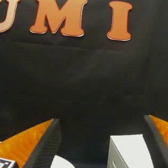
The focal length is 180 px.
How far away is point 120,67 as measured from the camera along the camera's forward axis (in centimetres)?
118.1

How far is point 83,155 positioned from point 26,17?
1.279 meters

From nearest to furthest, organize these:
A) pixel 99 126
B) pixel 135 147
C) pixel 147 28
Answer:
pixel 135 147 < pixel 147 28 < pixel 99 126

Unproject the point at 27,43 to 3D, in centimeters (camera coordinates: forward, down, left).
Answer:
(120.2, -31.5, 41.3)

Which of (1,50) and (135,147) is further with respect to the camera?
(1,50)

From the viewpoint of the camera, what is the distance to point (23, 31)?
118.7 cm

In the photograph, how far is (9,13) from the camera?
117.4 centimetres

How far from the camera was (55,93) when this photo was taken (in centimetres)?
123.5

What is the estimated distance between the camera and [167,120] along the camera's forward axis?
121.7 centimetres

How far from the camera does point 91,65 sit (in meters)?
1.194

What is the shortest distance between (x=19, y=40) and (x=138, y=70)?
2.938 ft

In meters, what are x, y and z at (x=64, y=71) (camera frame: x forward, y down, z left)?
(1.212, -0.097, 0.132)

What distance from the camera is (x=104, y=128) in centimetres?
125.5

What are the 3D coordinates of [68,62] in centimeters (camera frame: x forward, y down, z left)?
(120.2, -16.5, 10.6)

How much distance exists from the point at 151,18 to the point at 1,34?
1.146m

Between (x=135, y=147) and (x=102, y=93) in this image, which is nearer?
(x=135, y=147)

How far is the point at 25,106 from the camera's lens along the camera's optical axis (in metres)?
1.284

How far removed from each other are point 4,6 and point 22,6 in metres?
0.176

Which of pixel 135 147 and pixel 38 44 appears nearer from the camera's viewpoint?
pixel 135 147

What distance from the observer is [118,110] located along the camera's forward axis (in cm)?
122.8

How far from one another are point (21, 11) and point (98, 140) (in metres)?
1.247

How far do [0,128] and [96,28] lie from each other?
48.32 inches

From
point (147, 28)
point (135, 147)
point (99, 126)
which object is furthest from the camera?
point (99, 126)
